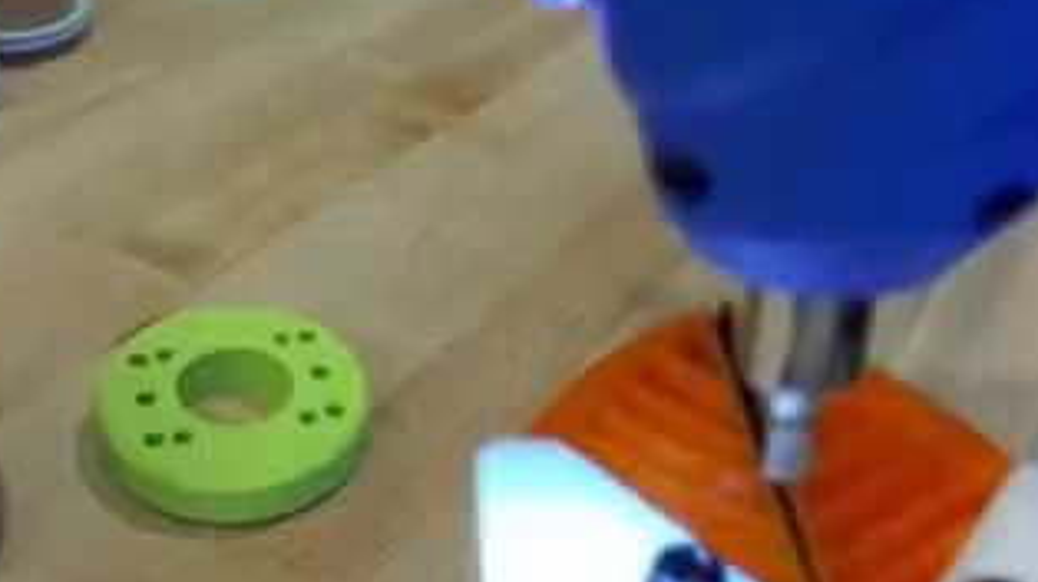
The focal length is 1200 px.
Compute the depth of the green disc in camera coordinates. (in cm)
About 40.8 centimeters
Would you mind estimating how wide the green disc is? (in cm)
About 8.5 centimeters
